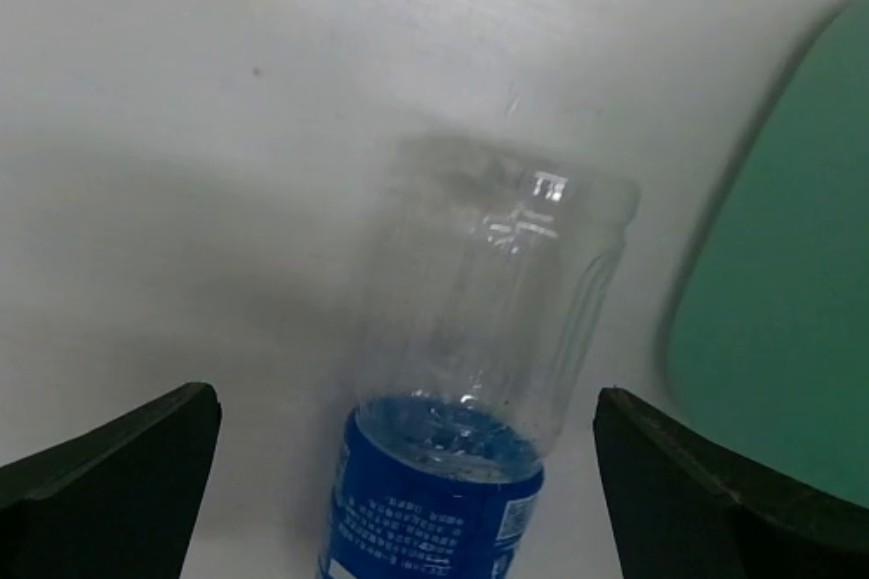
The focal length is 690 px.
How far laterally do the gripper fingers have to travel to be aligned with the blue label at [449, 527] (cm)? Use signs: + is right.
1.2
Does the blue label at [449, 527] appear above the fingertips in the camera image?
no
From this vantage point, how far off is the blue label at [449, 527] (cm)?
20.0
